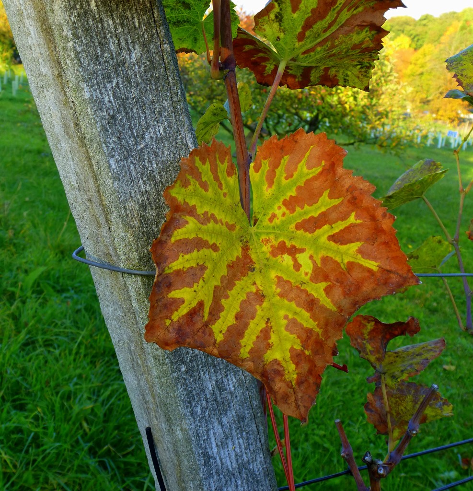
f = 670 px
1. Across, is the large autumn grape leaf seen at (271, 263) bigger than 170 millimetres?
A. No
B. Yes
A
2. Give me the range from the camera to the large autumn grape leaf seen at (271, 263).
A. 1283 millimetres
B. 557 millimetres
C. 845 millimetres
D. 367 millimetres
D
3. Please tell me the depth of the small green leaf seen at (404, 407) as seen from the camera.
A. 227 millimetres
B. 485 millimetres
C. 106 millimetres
B
